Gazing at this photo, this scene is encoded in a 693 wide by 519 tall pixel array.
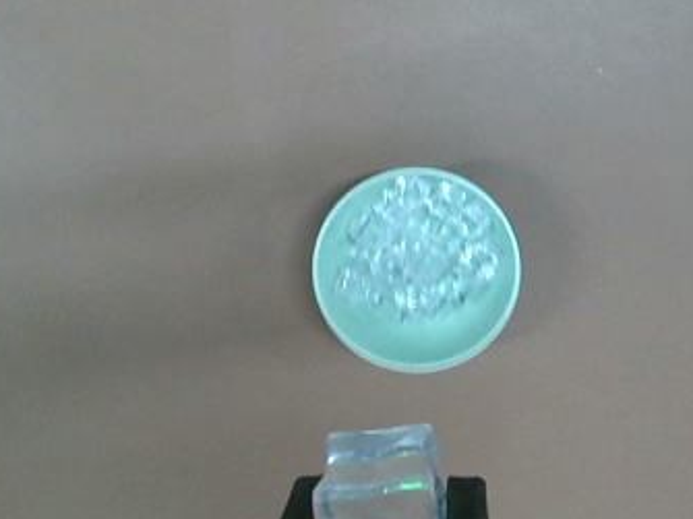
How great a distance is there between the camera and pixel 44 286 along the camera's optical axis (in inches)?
23.59

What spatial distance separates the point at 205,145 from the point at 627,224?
0.298 metres

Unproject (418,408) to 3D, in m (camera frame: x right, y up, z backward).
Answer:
(0.054, -0.109, -0.590)

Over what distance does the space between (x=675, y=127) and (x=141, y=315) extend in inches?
15.70

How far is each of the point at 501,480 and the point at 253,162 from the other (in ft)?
0.973

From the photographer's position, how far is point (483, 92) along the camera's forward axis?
53.2 centimetres

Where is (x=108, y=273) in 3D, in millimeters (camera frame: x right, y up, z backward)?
(-167, -10, -592)

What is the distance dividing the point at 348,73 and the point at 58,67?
7.73 inches

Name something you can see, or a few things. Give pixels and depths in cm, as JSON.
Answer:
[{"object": "bowl", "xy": [344, 313], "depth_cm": 54.1}]

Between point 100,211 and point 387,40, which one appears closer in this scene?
point 387,40

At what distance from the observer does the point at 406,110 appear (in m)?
0.541

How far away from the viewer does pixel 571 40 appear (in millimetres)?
518

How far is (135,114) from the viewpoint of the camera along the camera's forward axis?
1.848 feet

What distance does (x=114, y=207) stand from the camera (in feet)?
1.903

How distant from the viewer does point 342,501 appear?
144 mm

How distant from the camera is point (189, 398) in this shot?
0.607m

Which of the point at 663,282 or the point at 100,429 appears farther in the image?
the point at 100,429

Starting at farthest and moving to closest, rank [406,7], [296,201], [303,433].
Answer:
1. [303,433]
2. [296,201]
3. [406,7]
